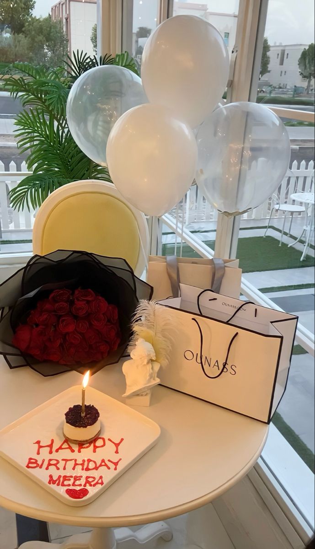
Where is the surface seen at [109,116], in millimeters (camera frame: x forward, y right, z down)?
(1486, -168, -546)

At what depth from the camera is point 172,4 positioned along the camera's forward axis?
2.19 metres

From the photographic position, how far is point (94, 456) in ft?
2.61

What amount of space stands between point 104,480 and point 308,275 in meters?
0.93

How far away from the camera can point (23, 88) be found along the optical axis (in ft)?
6.42

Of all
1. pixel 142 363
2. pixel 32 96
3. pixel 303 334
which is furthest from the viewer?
pixel 32 96

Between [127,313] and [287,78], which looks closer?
[127,313]

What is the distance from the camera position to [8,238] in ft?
9.58

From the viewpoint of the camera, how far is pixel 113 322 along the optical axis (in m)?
1.04

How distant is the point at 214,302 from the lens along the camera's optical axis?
3.33 feet

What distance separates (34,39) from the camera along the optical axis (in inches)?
97.2

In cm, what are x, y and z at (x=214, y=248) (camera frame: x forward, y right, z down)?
(179, 24, -11)

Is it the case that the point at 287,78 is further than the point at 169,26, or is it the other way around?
the point at 287,78

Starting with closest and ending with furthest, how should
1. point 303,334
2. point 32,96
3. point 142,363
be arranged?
point 142,363 → point 303,334 → point 32,96

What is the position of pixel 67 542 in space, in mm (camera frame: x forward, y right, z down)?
(1243, -259, 775)

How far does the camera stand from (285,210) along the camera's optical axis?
56.3 inches

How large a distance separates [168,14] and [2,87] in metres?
1.00

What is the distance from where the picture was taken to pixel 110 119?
1487 mm

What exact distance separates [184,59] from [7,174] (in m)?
1.96

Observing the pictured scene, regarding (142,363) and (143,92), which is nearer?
(142,363)

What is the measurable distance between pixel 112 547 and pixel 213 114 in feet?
3.94

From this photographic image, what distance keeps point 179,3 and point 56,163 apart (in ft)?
3.21

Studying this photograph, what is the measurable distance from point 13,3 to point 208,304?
7.45ft
